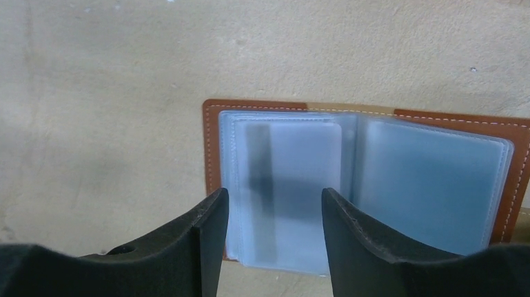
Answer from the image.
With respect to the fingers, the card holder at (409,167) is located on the right.
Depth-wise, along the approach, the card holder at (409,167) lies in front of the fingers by 0.4in.
